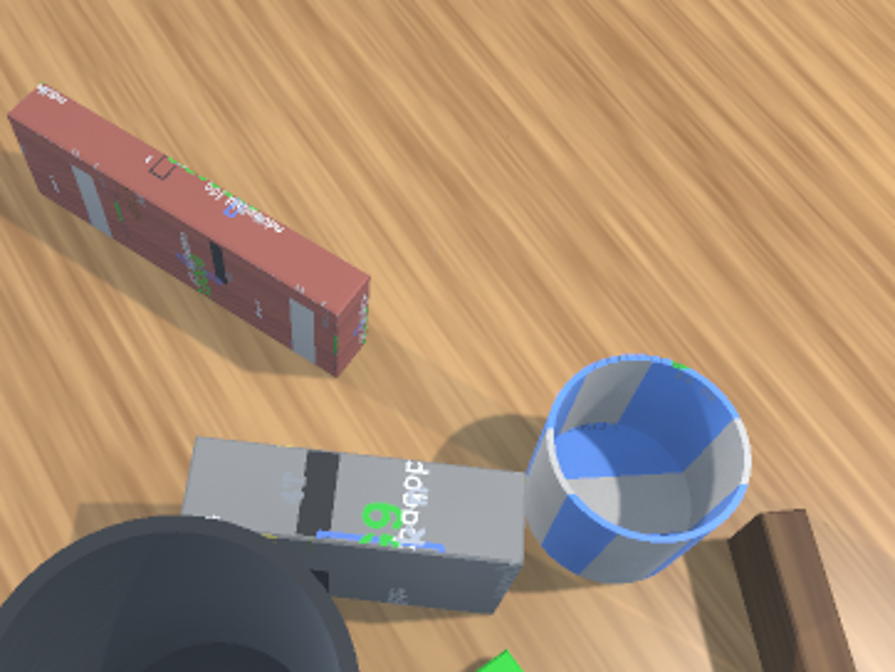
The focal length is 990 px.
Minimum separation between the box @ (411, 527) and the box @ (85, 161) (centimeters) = 4.8
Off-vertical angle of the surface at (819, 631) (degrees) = 90
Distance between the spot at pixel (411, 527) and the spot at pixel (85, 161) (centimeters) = 15.9
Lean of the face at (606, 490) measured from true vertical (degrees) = 90
